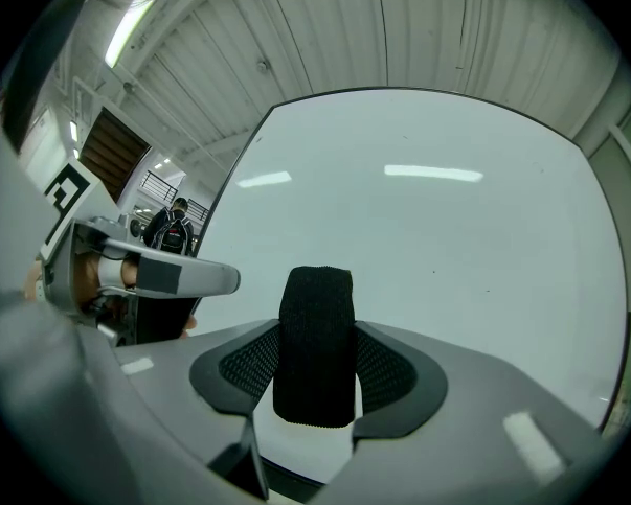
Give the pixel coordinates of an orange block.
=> No orange block in this image
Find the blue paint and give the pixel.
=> No blue paint in view
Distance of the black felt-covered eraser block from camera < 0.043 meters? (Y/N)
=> N
